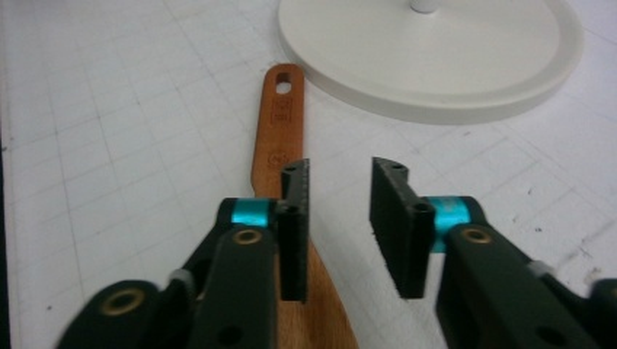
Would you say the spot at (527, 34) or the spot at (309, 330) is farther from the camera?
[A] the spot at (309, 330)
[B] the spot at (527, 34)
[B]
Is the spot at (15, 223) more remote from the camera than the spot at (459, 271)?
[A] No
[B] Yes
[B]
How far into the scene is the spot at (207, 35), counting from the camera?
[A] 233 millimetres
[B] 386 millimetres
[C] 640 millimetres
[A]
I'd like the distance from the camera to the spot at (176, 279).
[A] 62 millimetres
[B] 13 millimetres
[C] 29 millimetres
[A]
